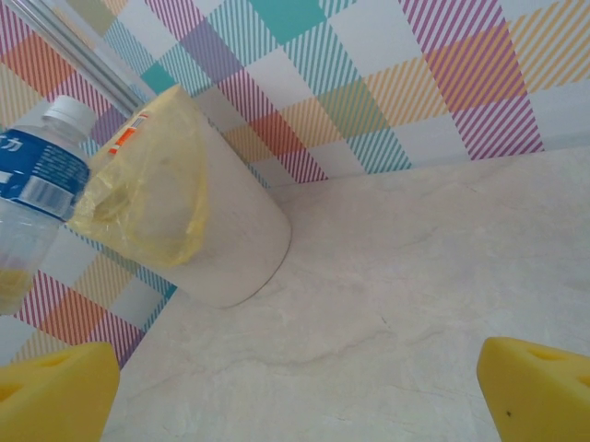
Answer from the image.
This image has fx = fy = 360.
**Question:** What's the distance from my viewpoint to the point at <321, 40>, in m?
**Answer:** 0.469 m

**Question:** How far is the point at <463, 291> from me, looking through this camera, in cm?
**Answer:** 38.2 cm

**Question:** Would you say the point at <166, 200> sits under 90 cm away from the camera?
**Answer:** yes

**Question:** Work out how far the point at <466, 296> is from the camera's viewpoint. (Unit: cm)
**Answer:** 37.7 cm

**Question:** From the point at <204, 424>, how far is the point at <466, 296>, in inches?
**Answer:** 14.6 in

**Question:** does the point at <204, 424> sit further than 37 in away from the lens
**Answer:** no

